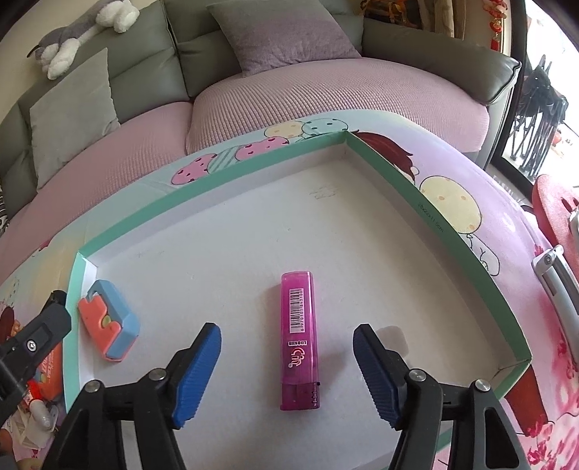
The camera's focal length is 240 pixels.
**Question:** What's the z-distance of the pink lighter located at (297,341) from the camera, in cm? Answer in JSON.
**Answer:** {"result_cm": 11.7}

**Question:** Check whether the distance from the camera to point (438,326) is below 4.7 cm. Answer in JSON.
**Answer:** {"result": false}

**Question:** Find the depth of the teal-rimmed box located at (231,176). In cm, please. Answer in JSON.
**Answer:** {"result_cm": 19.9}

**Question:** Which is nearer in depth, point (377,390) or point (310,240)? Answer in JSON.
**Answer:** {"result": "point (377,390)"}

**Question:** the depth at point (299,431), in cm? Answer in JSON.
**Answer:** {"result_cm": 9.6}

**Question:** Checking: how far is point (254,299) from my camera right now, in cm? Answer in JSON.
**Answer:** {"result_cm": 14.8}

